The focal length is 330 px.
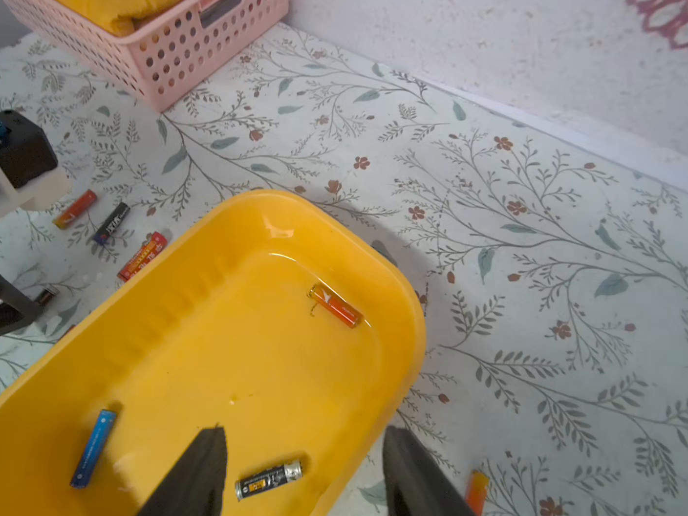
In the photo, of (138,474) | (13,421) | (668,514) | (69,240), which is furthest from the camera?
(69,240)

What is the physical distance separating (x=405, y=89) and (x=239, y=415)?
36.3 centimetres

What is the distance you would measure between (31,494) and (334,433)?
0.19 m

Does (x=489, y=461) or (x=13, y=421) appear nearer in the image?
(x=13, y=421)

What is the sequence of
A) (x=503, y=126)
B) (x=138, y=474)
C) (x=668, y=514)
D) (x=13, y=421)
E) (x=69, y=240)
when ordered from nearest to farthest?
1. (x=13, y=421)
2. (x=138, y=474)
3. (x=668, y=514)
4. (x=69, y=240)
5. (x=503, y=126)

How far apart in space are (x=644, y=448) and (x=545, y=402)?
60 mm

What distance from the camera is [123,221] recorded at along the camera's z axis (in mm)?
291

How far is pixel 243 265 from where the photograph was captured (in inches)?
10.50

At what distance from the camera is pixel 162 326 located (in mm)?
230

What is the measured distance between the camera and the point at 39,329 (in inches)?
9.35

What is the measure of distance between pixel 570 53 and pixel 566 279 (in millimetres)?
212

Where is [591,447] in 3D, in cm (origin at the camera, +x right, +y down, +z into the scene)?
(16.0, 11.7, 23.7)

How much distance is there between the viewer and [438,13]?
1.253 feet

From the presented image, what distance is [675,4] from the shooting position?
11.75 inches

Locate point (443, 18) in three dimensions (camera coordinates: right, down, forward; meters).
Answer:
(0.107, -0.247, 0.384)

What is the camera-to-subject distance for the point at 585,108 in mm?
374

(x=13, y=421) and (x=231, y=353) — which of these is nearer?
(x=13, y=421)

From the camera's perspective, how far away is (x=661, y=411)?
0.25 meters

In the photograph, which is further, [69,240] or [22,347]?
[69,240]

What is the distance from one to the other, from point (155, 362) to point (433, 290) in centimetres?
22.5

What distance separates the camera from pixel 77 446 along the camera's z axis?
200 mm

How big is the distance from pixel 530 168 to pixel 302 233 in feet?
0.80

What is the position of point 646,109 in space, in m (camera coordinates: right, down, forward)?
(0.284, -0.131, 0.353)
